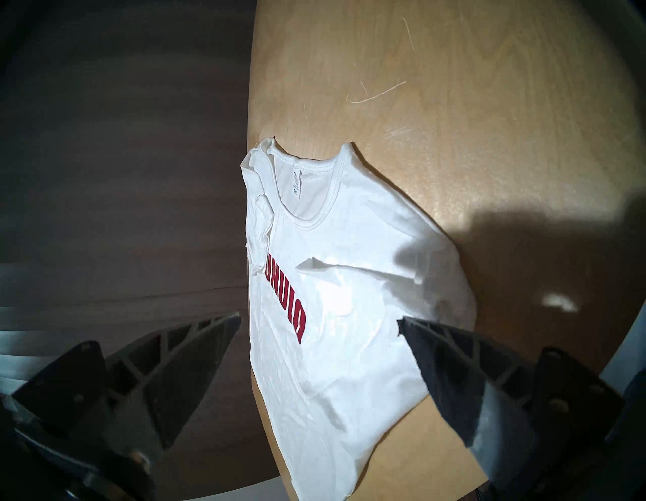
[request] Under 90 cm from the camera, the surface at x=145, y=316? Return a boolean.
[reply] False
[request] What's the distance to the collar at x=308, y=196 from the camera position?
[reply] 25.8 cm.
[request] Please report the distance between the lens and the surface at x=364, y=485.
[reply] 20.9 cm.
[request] I'm trying to tell which is farther from the camera, the surface at x=526, y=131 or the surface at x=410, y=426.
[reply] The surface at x=410, y=426.
